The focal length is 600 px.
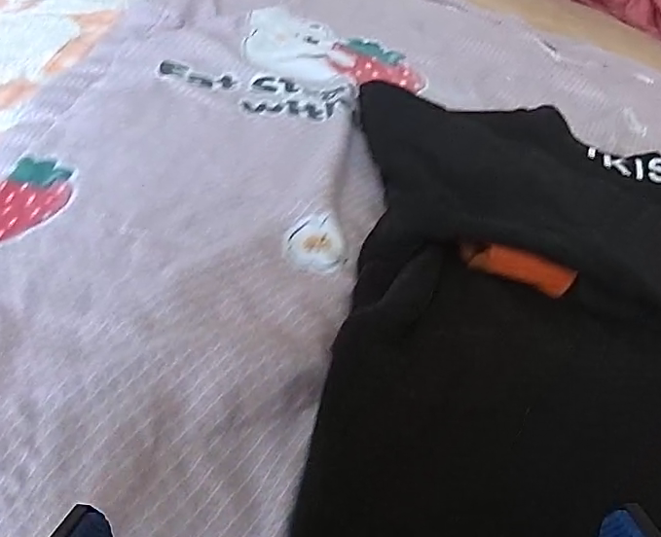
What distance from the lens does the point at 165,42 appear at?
0.407 metres

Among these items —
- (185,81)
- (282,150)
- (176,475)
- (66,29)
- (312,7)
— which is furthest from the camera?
(312,7)

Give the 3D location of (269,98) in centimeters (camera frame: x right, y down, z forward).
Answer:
(-3.9, -11.0, 37.4)

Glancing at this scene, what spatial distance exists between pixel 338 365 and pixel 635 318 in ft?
0.562

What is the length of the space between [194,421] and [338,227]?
0.123 metres

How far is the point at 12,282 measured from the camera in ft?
0.699

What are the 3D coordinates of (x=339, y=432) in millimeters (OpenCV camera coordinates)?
(2, 45, 159)

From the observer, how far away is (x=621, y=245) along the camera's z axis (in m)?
0.290

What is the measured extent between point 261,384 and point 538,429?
91mm

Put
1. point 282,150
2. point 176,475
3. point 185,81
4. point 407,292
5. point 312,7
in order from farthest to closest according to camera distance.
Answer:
point 312,7 > point 185,81 > point 282,150 > point 407,292 > point 176,475

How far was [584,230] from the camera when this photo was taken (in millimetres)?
290

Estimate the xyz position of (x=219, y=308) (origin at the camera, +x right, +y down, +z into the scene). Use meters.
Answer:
(-0.040, 0.014, 0.216)

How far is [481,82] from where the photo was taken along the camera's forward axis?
49.1cm

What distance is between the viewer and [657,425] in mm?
192

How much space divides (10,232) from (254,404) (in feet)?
0.471

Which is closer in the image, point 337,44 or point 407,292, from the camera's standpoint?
point 407,292

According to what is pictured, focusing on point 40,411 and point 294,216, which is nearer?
point 40,411

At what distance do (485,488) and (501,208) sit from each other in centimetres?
16.5

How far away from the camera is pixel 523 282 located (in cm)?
26.4

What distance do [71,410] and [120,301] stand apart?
5.3 cm

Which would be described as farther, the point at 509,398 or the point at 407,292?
the point at 407,292

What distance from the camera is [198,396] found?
7.16 inches

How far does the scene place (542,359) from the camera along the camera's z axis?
0.664ft
